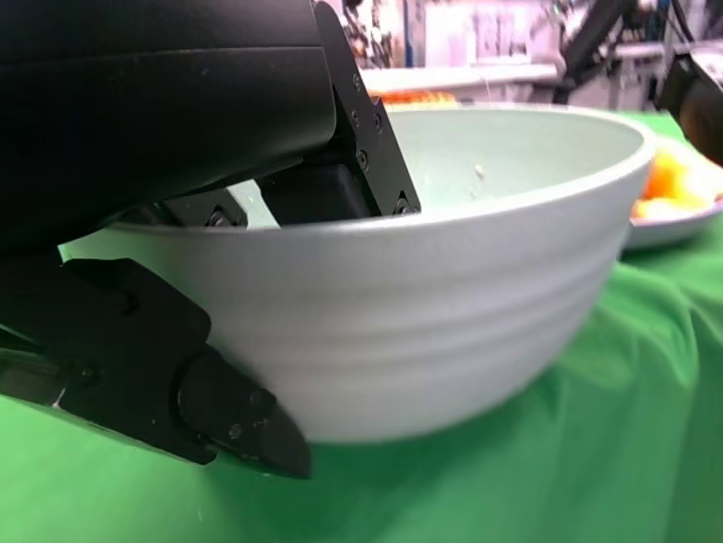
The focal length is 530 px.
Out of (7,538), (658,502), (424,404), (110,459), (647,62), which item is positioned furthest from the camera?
(647,62)

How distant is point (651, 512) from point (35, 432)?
0.849 feet

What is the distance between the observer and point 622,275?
0.27m

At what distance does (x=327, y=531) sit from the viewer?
0.15 m

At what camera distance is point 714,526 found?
0.901ft

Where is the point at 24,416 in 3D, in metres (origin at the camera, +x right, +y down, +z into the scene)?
(-0.138, 0.060, 0.207)

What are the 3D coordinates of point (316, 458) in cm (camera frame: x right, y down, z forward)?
(-1.5, 6.4, 17.6)

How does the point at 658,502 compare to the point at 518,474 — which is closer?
the point at 518,474

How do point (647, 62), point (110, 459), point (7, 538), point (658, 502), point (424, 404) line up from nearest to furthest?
point (424, 404), point (7, 538), point (110, 459), point (658, 502), point (647, 62)

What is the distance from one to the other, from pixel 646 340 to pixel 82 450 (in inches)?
9.24

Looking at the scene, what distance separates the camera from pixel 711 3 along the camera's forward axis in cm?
228.7

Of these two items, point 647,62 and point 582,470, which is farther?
point 647,62

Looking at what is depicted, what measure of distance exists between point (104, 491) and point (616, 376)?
19.8 centimetres

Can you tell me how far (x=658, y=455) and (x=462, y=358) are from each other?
0.16 m

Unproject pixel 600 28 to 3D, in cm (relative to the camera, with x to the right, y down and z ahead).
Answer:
(79.9, -81.0, 176.3)

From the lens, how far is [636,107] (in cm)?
274.4

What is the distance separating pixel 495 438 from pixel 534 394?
1.21 inches

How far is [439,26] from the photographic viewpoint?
390.5cm

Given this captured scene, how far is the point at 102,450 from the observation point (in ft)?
0.61

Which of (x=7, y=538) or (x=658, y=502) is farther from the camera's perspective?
(x=658, y=502)

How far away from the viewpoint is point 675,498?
24.9 centimetres

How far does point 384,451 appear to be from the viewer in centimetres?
17.9

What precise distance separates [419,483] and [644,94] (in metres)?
2.99
